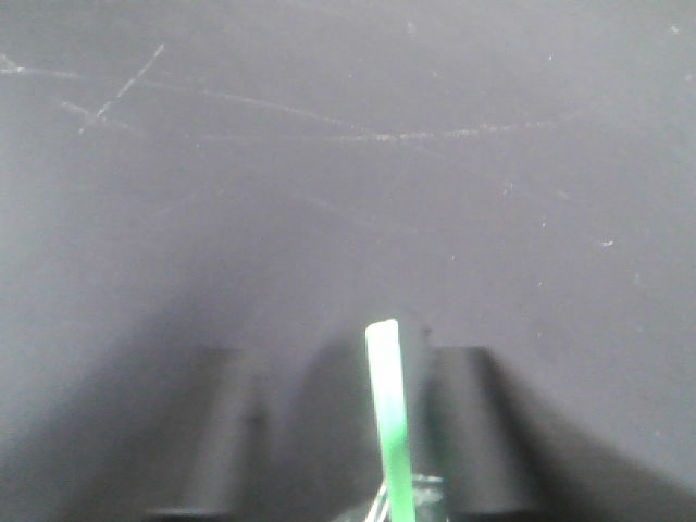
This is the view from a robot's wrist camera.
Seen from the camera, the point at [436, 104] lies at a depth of 23.2 cm.
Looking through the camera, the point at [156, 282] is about 17.5 cm away.
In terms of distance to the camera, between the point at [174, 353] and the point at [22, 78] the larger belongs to the point at [22, 78].
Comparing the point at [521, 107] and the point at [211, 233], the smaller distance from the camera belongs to the point at [211, 233].
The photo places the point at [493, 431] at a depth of 8.4 cm.
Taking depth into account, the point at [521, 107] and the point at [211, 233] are 15.0 cm apart.
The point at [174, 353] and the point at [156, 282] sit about 2.4 cm from each other.
